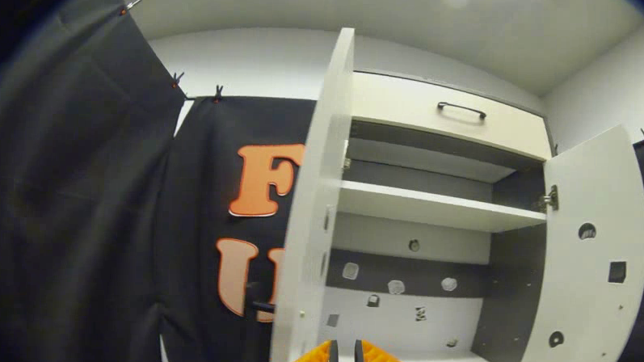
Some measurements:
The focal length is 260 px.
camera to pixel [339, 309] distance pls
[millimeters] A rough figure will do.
The depth is 282 mm.
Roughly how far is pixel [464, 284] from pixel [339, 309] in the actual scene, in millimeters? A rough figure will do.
Estimated: 167 mm.
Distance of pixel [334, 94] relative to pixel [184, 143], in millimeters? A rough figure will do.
Roughly 374 mm in a straight line.
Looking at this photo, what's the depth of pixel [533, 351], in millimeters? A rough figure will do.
The camera is 123 mm from pixel [533, 351].
